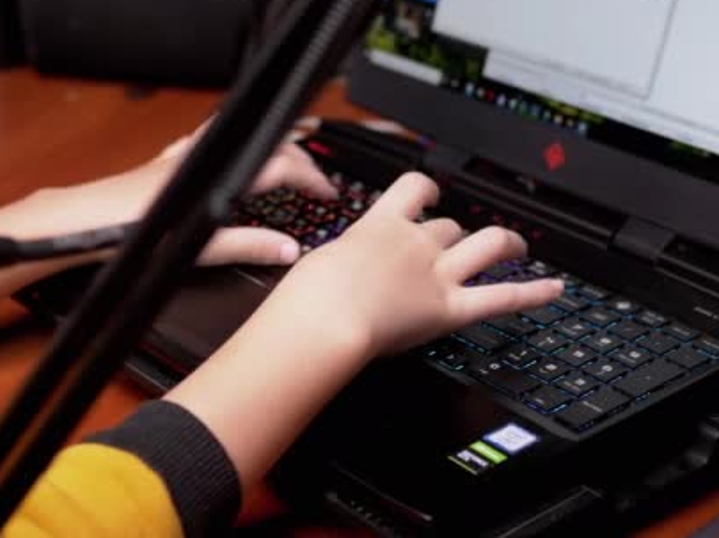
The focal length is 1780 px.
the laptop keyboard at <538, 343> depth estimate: 113.0 centimeters
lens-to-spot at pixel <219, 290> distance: 119.4 centimeters
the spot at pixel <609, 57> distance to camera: 125.0 centimeters
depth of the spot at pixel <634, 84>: 123.7 centimeters
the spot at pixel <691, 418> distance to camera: 110.0 centimeters
